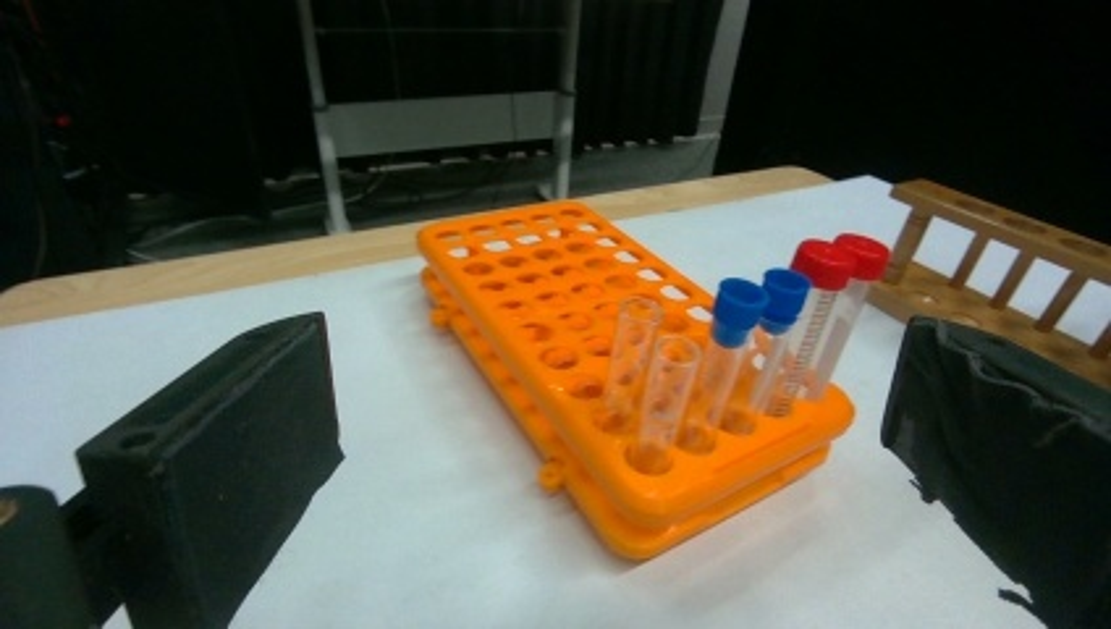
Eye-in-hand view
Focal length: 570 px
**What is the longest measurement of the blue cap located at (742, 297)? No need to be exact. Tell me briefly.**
I make the blue cap located at (742, 297) about 2 centimetres.

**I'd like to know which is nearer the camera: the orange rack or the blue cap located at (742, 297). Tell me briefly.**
Looks like the blue cap.

